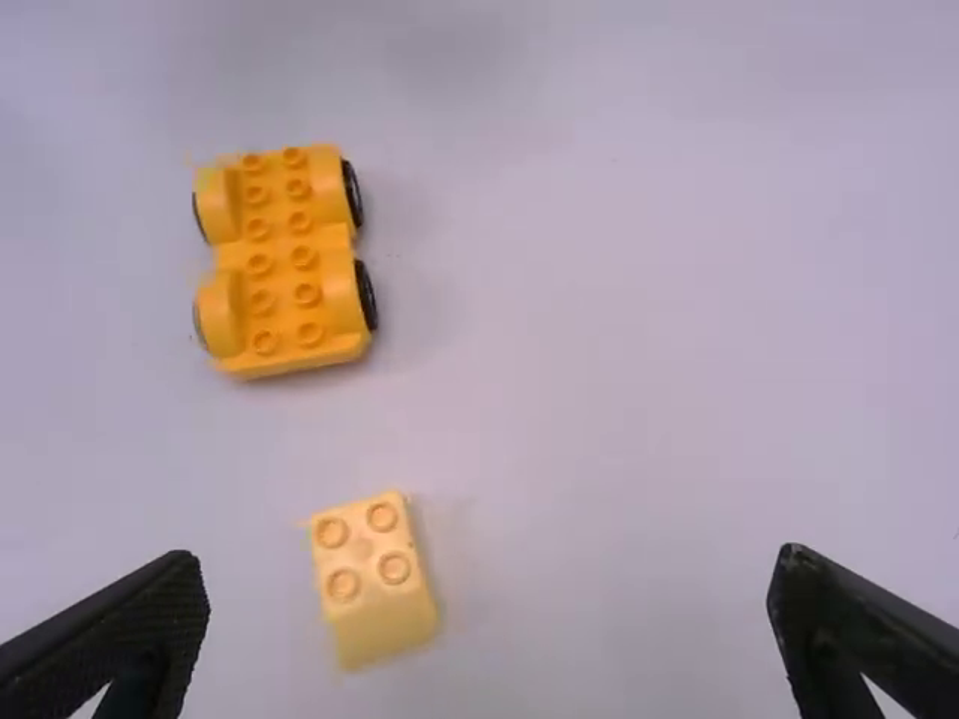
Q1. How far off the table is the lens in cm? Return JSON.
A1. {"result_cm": 21}

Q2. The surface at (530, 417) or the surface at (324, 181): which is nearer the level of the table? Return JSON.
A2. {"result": "surface at (530, 417)"}

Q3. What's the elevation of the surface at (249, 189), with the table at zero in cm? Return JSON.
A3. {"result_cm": 3}

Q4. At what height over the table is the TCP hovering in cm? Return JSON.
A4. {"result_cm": 11}

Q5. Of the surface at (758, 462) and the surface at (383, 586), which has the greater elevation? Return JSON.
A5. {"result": "surface at (383, 586)"}

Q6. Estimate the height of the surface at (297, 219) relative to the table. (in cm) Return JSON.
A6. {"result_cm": 3}

